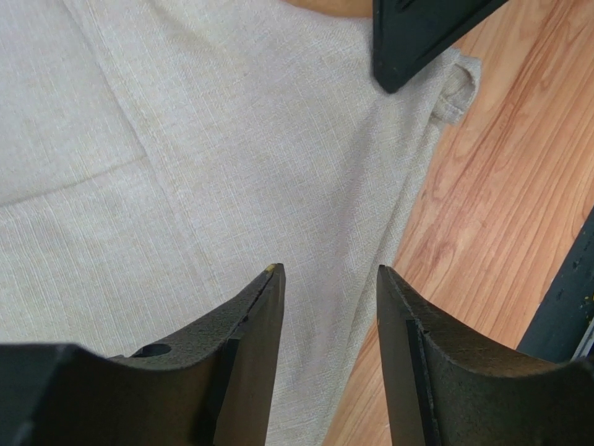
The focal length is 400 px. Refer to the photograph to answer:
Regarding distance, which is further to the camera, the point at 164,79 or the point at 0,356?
the point at 164,79

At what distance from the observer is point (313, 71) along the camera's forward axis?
21.6 centimetres

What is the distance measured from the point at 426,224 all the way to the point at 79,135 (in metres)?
0.191

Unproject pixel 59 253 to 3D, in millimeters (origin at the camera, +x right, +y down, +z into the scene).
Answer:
(-124, 16, 221)

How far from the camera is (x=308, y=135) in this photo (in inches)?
8.41

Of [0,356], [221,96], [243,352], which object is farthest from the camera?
[221,96]

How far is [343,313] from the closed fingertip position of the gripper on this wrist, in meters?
0.064

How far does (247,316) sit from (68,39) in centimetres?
21.1

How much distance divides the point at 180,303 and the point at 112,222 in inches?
2.21

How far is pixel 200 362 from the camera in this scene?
66 mm

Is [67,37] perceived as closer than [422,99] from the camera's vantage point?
No

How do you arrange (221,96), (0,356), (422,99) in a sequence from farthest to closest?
(221,96) > (422,99) > (0,356)

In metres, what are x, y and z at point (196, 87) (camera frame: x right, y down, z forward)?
(-0.053, -0.072, 0.221)

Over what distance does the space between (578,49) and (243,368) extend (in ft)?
0.776

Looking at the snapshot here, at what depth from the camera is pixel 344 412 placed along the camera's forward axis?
0.203m

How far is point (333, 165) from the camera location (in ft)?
0.694

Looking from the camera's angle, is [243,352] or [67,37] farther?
[67,37]

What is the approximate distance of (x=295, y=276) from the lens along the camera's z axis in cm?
21.0

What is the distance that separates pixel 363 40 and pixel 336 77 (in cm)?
2.5

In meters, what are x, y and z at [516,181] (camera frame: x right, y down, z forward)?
(0.116, -0.022, 0.201)

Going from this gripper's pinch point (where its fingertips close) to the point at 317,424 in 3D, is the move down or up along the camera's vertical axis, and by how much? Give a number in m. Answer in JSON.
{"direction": "down", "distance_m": 0.082}

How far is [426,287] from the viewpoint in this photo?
20.3 cm

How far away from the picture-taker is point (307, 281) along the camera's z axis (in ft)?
0.685

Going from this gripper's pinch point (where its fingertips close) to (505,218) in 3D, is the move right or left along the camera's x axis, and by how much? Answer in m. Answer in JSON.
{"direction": "right", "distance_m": 0.097}

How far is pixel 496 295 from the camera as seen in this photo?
0.199m

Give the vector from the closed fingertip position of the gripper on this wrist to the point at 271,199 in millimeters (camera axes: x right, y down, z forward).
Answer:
(-25, -33, 65)

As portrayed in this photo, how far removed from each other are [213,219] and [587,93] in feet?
0.689
